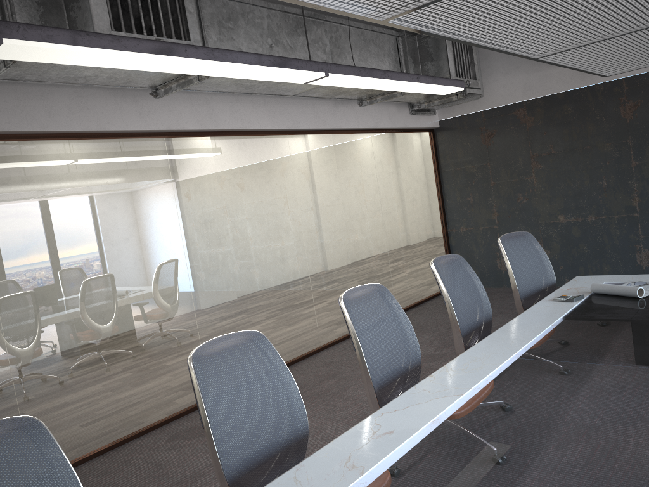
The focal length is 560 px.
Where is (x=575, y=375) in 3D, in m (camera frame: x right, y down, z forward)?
(1.08, 0.57, 2.43)

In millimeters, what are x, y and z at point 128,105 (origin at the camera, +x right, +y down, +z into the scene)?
(-1570, -1107, 4514)

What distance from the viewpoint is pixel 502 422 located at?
209cm

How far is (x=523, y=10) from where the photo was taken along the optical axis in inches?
92.5

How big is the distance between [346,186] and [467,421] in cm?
485

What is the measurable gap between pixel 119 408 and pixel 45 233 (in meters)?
1.47

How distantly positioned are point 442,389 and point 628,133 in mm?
5656

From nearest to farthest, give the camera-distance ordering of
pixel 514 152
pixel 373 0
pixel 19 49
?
pixel 373 0, pixel 19 49, pixel 514 152

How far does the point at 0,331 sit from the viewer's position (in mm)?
3817

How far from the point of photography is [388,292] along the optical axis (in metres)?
3.13

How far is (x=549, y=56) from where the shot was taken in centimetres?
344

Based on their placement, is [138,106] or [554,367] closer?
[554,367]

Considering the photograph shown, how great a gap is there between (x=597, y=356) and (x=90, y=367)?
3.49 metres

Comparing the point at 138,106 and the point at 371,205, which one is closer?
the point at 138,106

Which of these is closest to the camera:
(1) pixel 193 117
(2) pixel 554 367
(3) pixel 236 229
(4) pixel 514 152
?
(2) pixel 554 367

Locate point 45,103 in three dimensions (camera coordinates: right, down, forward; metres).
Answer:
(-2.00, -1.00, 4.02)

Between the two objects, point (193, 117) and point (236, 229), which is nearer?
point (193, 117)

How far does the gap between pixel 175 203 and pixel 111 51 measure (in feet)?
8.14

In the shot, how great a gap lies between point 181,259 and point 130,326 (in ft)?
2.41

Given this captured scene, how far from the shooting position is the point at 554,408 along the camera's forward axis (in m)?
2.14

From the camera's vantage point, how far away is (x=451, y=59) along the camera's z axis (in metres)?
5.92

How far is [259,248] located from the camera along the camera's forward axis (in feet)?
18.5

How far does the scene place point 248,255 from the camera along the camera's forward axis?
18.1 ft
